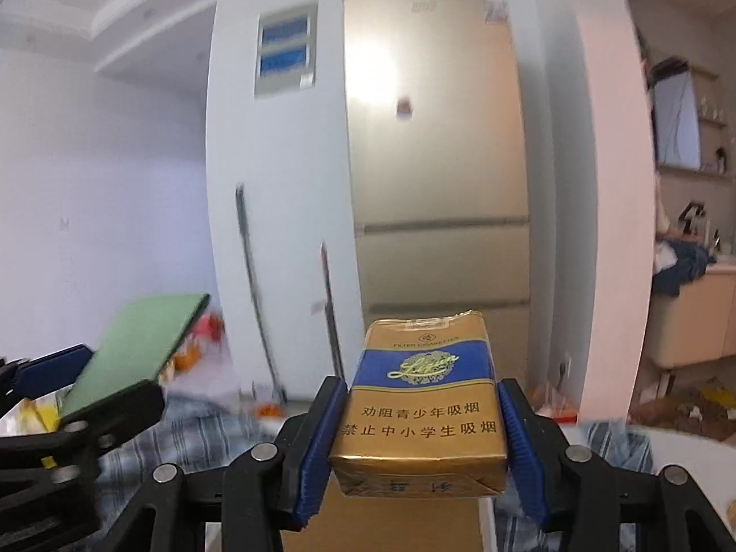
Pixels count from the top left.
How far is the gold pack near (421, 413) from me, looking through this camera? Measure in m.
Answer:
around 0.103 m
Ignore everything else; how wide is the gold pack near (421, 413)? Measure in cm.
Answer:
around 4.8 cm
